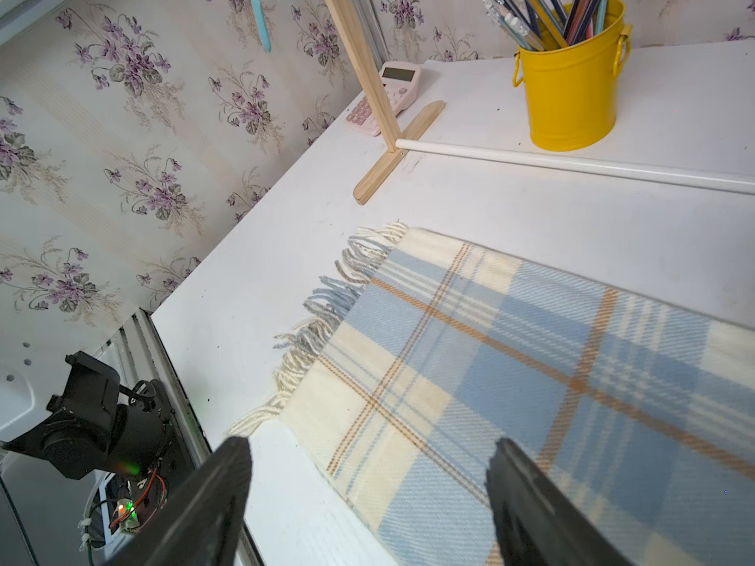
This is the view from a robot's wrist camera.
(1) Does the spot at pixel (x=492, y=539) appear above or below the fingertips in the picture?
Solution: below
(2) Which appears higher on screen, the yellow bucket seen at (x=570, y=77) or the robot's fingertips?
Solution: the yellow bucket seen at (x=570, y=77)
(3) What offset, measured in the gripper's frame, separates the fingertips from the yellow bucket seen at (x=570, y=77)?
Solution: right 0.209 meters / up 0.092 meters / forward 0.325 meters
